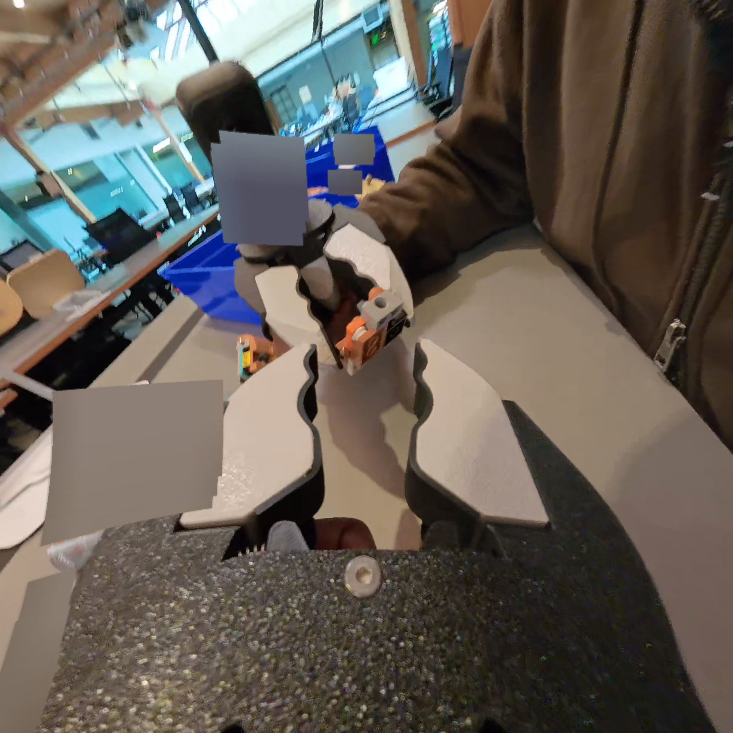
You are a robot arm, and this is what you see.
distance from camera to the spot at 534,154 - 245 mm
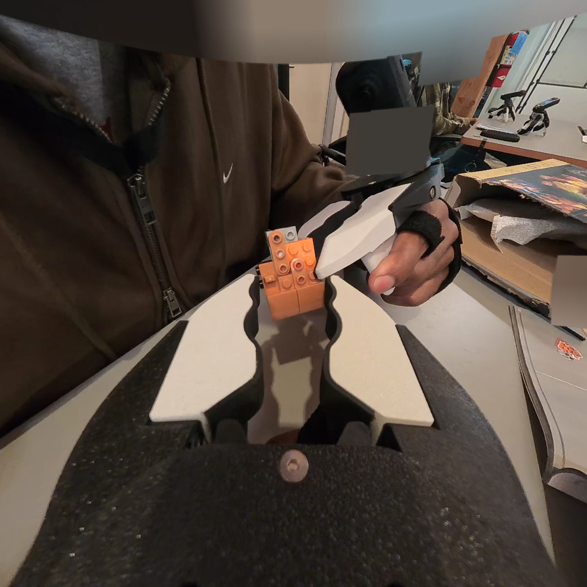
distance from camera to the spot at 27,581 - 39 mm
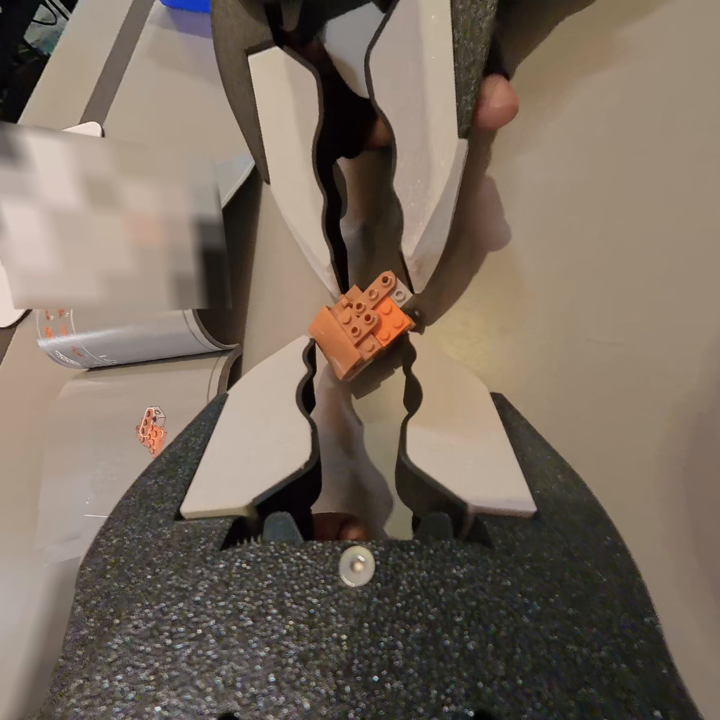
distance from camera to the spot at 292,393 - 93 mm
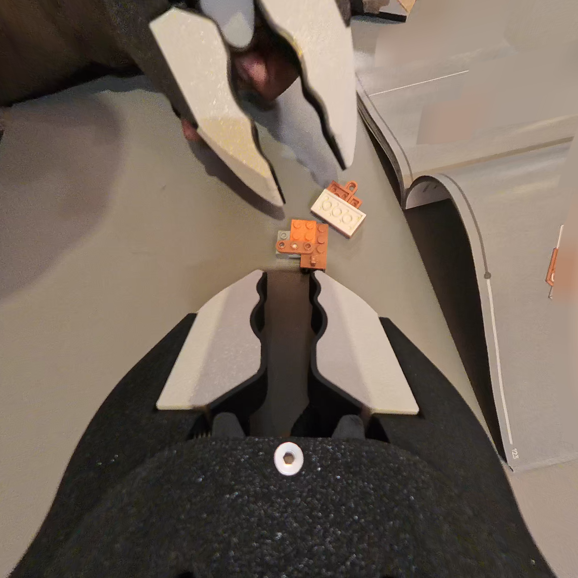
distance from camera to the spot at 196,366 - 73 mm
